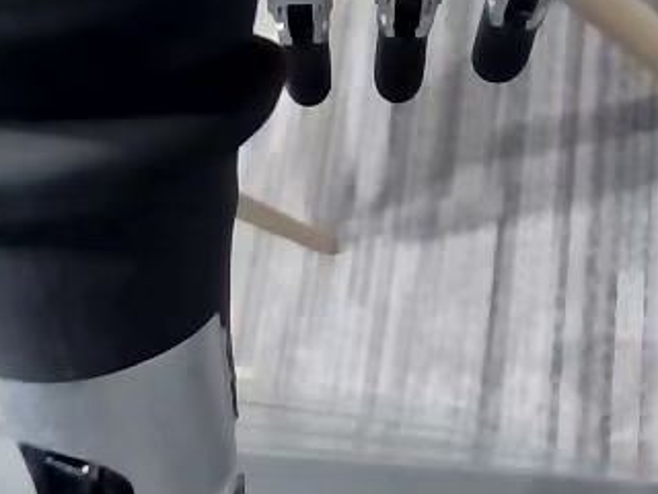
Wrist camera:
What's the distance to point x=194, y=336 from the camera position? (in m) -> 0.062
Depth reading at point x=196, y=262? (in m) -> 0.059
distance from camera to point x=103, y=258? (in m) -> 0.053
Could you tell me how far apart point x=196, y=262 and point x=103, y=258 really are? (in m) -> 0.009
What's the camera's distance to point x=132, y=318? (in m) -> 0.057
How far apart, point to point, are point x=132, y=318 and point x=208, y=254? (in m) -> 0.009
